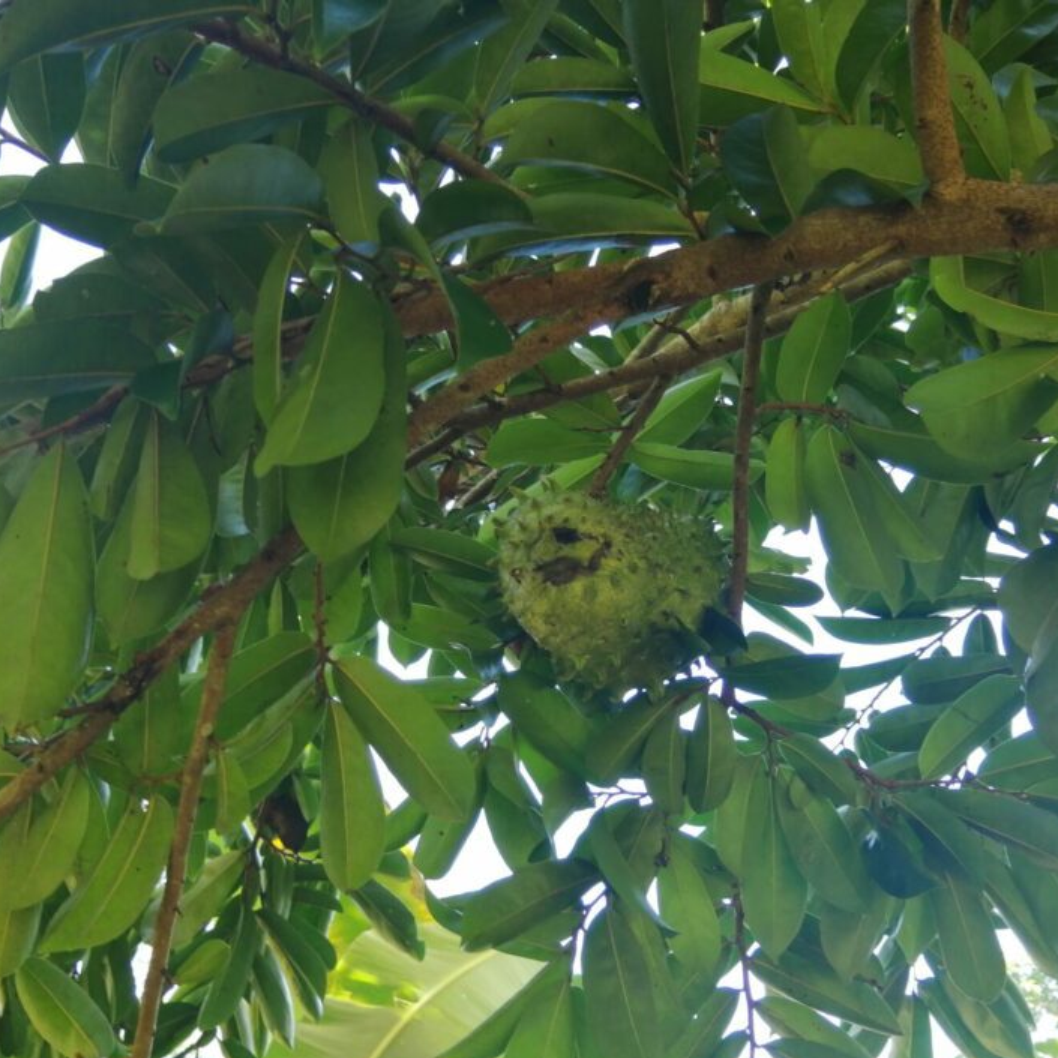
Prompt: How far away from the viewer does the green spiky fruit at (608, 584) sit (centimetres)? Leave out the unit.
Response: 105.7

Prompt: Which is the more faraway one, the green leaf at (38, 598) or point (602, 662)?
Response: point (602, 662)

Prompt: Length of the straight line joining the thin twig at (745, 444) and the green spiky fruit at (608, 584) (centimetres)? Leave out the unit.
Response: 11.5

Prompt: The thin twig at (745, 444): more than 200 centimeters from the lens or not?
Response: No

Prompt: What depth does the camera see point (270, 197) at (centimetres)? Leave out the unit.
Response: 84.8

